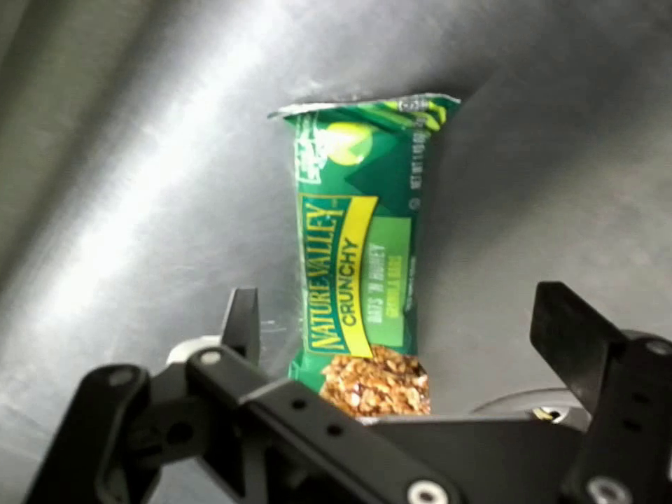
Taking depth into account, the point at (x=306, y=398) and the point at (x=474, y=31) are 12.1 centimeters apart.
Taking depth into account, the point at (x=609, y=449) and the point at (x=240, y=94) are 14.1 centimeters apart.
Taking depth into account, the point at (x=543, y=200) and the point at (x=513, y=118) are 3.1 centimeters apart.
